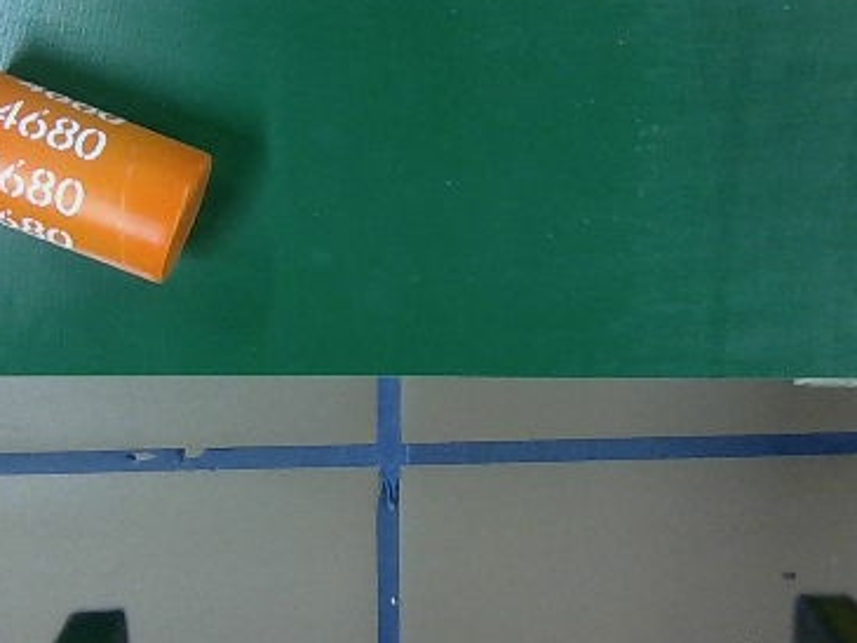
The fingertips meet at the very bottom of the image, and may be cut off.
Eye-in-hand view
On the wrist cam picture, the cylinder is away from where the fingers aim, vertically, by 59 millimeters up.
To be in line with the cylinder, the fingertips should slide 119 millimeters left.
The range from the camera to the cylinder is 345 millimeters.
